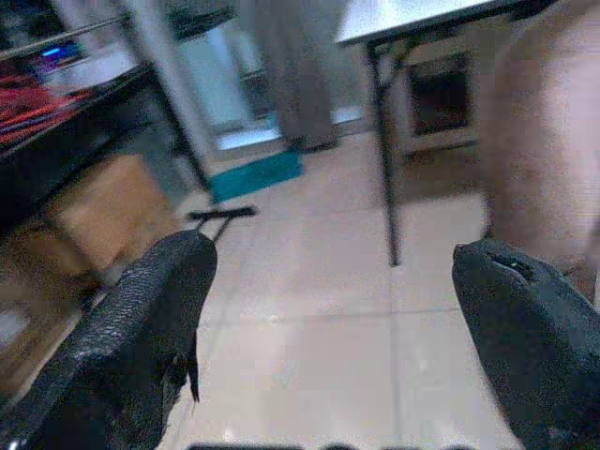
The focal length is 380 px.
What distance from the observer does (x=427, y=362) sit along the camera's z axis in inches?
37.14

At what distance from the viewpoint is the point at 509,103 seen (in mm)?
565

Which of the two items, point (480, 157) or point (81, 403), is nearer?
point (81, 403)

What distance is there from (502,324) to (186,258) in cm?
6.7

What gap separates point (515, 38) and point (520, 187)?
0.290 metres

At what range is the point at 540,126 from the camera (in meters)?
0.534

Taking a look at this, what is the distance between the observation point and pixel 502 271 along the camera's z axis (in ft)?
0.256

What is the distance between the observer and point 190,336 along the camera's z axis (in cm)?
7.2

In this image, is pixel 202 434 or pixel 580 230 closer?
pixel 580 230

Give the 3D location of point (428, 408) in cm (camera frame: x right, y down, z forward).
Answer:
(27.8, 41.4, 86.4)

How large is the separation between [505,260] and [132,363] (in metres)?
0.073

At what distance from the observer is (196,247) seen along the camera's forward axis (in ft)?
0.305

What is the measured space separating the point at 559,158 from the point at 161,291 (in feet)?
1.983

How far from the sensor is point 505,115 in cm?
56.0

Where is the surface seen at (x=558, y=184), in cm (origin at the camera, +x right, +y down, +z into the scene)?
(34.9, -5.6, 52.9)

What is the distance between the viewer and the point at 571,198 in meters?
0.540

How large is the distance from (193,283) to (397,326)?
103.7cm

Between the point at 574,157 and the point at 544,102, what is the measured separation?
0.088 meters

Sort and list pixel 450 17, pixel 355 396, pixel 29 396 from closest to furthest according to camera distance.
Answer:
pixel 29 396 < pixel 450 17 < pixel 355 396

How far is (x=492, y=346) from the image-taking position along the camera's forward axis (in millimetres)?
85

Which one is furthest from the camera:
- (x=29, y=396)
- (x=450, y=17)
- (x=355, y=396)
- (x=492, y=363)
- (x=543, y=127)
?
(x=355, y=396)

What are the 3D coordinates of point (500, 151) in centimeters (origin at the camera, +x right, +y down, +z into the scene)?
(27.8, -10.5, 54.7)

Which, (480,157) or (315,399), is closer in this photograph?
(480,157)
